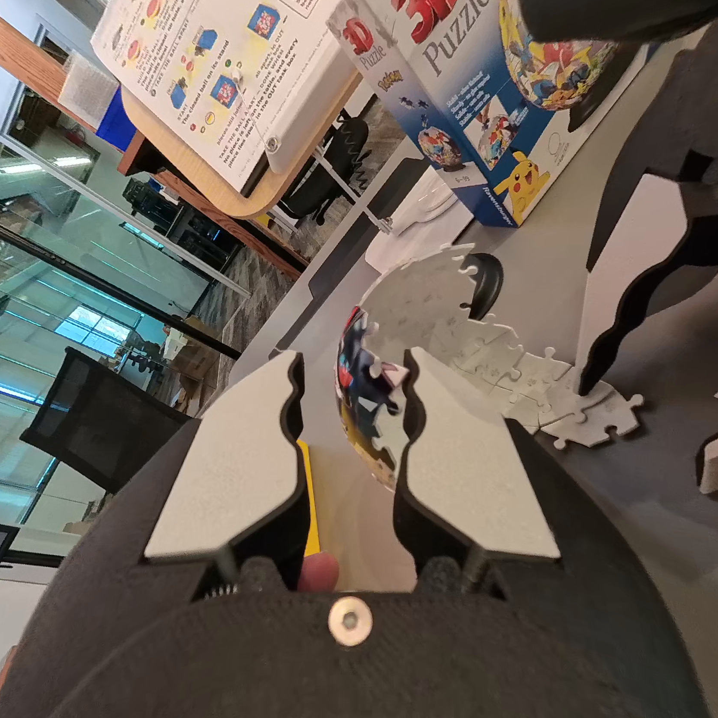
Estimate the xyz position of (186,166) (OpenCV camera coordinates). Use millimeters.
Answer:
(-174, -191, 360)

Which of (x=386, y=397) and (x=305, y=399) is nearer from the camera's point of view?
(x=386, y=397)

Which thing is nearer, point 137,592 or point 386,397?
point 137,592

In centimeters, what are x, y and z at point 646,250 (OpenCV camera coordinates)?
(10.8, -3.9, 13.5)

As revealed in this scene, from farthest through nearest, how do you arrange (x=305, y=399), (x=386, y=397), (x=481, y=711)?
(x=305, y=399) > (x=386, y=397) > (x=481, y=711)

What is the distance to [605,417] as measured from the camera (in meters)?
0.177

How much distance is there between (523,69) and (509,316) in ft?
0.538

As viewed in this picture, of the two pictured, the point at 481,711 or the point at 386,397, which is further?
the point at 386,397

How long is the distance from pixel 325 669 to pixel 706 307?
0.737 ft

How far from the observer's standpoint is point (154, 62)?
0.362 m

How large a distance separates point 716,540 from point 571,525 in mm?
122

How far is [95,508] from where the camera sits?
4578mm

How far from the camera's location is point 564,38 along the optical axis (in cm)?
7.0

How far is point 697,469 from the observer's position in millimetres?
136

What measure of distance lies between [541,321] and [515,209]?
4.26 inches

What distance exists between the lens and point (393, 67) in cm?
23.1

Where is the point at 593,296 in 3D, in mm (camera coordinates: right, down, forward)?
(104, -26, 158)

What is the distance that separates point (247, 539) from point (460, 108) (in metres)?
0.282

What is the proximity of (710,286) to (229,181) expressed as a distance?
0.360 meters

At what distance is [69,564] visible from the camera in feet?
0.185

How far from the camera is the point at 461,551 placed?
6.1cm

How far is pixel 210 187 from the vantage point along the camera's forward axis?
35.1cm

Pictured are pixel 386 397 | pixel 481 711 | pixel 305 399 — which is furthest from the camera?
pixel 305 399
